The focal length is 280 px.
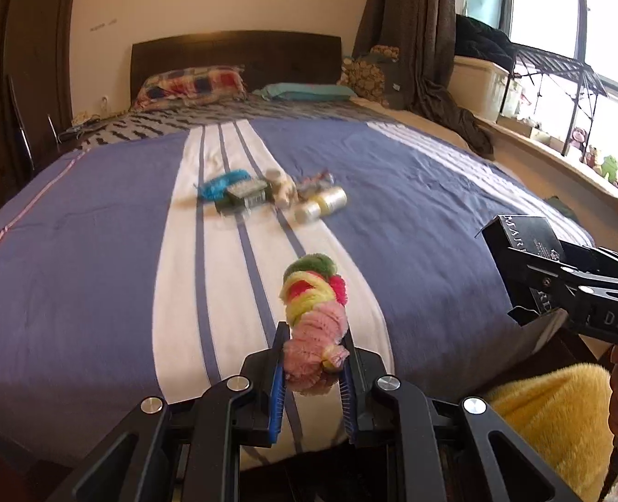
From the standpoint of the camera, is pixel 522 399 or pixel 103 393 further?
pixel 522 399

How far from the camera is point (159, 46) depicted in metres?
1.298

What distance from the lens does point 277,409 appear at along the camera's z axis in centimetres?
7.0

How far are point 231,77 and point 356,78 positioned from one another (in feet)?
2.751

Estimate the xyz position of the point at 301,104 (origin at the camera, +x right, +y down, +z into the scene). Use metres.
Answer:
(-0.041, -0.757, 1.332)

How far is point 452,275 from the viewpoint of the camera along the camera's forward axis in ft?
0.946

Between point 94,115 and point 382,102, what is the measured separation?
195.3 cm

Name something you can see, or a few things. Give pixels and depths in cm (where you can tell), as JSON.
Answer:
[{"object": "yellow towel", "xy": [544, 409]}, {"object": "yellow-white bottle", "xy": [320, 204], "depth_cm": 35.3}, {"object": "bed", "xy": [83, 248], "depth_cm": 29.0}, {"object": "rack", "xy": [553, 96]}]

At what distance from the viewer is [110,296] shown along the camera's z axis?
23.3cm

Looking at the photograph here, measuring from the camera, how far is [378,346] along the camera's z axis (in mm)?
233

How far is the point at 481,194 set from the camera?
534 millimetres

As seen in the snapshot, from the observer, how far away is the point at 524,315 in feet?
0.424

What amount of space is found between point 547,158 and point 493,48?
0.823 m

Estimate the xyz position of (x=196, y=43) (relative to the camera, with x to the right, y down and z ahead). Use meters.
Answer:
(-0.740, -1.358, 1.372)

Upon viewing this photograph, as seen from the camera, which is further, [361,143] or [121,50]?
[121,50]

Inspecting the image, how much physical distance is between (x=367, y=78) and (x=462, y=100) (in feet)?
2.104

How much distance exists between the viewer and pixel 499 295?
28.6 cm

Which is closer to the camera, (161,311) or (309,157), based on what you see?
(161,311)
